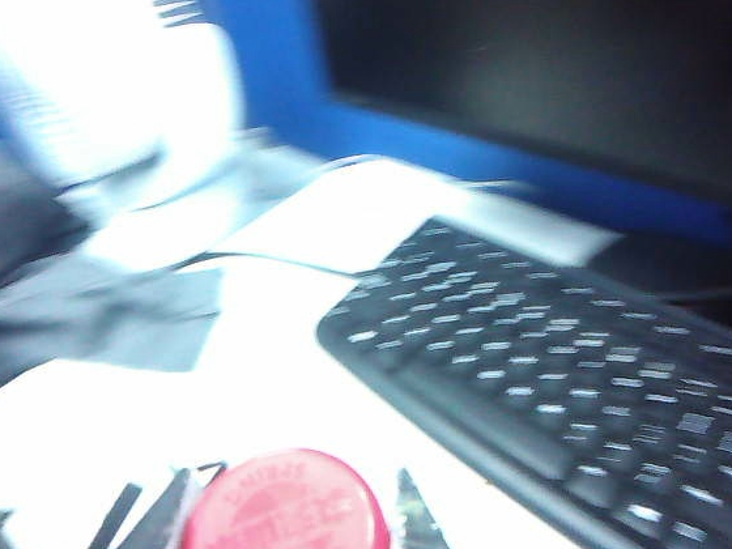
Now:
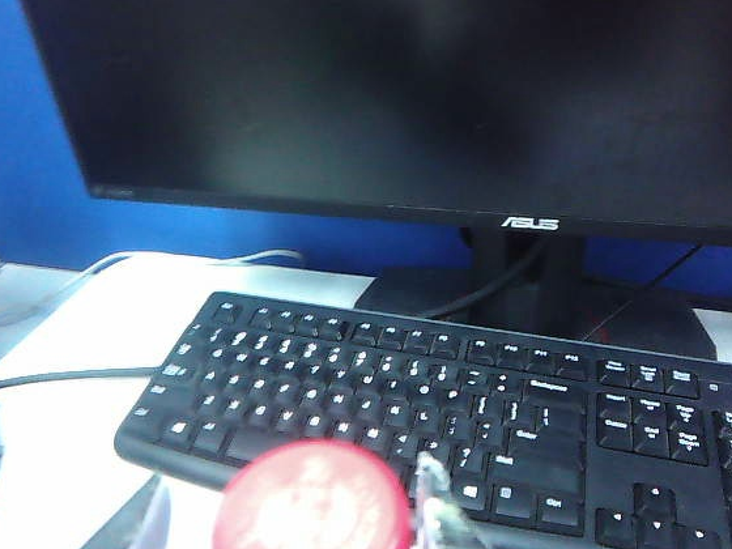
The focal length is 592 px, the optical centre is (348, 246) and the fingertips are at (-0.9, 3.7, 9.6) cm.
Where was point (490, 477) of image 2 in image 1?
[677, 508]
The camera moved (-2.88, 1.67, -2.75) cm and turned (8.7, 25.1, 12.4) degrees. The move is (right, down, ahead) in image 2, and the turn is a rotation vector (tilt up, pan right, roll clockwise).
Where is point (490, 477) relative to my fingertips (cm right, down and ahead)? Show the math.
Match in image 1: (677, 508)
Lens distortion: small
Without the rotation = (677, 508) rotated by (-8.7, -25.1, -12.4) degrees = (453, 529)
Disparity in y = 529 − 477 = 52 px
Pixels from centre = 529 − 246 = 283 px
Depth = (focal length × move down − pixels from centre × move ahead) / disparity = (592 × 1.67 − 283 × (-2.75)) / 52 = (988.64 − (-778.25)) / 52 = 1766.89 / 52 = 34.0 cm
Right of the camera = (x − centre x) × depth / focal length = (490 − 348) × 34.0 / 592 = 8.2 cm
Down from the camera = (y − centre y) × depth / focal length = (477 − 246) × 34.0 / 592 = 13.3 cm
From the fingertips = (right, down, depth) − fingertips = (8.2, 13.3, 34.0) − (-0.9, 3.7, 9.6) = (9.1, 9.6, 24.4) cm
Is that point where the fingertips would close? no
